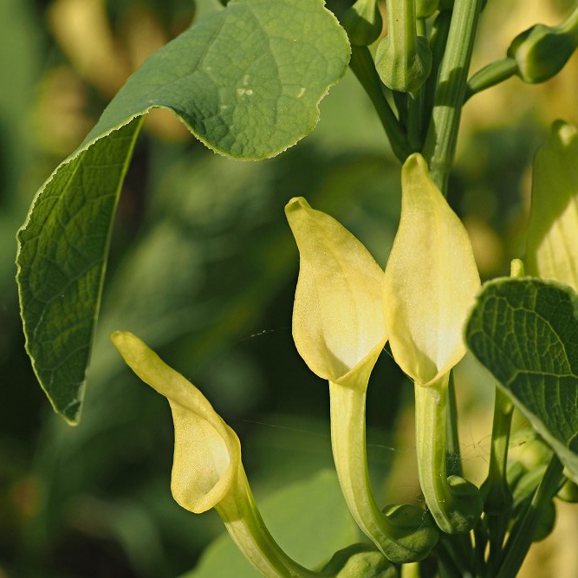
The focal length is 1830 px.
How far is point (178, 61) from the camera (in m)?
0.233
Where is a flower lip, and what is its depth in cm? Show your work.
Position in the image: (191, 429)
Edge pixels: (126, 331), (223, 497)
Size in pixels = √((223 - 126)² + (497 - 331)²) = 192 px
Real size ≈ 2.4 cm
Depth = focal length · real size / size in pixels = 1830 · 2.4 / 192 = 22.9 cm
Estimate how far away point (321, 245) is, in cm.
23.0
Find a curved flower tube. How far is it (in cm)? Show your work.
Position in the image: (431, 330)
Edge pixels: (416, 153), (445, 530)
Size in pixels = √((445 - 416)² + (530 - 153)²) = 378 px
Real size ≈ 4.7 cm
Depth = focal length · real size / size in pixels = 1830 · 4.7 / 378 = 22.8 cm
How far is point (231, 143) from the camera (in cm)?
22.4
